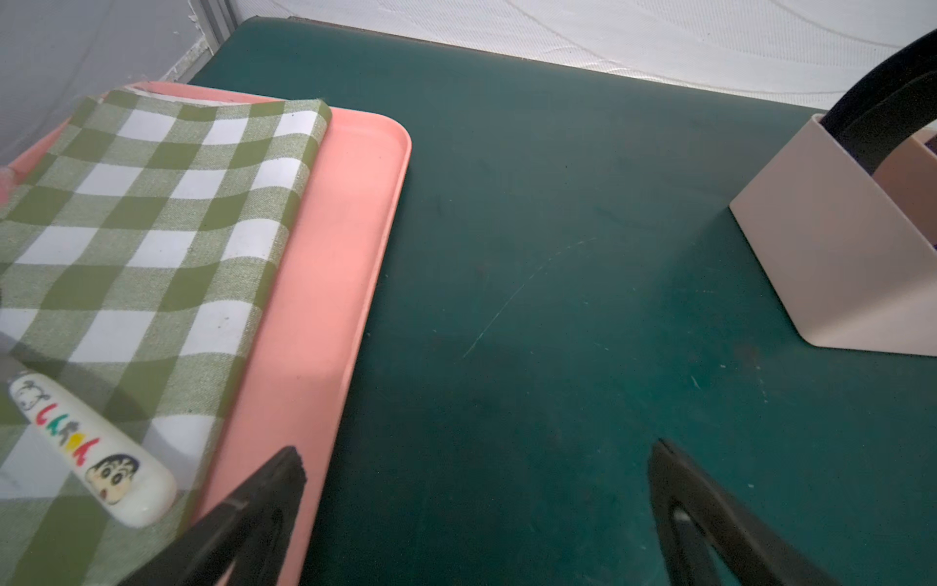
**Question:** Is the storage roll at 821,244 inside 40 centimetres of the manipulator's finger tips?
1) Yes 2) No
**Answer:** 1) Yes

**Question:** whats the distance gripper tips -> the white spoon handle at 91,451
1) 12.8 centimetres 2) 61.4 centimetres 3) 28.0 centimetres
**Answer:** 1) 12.8 centimetres

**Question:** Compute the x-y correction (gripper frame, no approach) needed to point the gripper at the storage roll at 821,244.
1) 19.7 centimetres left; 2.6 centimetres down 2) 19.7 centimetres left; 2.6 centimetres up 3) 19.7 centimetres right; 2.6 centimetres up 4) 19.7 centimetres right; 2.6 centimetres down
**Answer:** 3) 19.7 centimetres right; 2.6 centimetres up

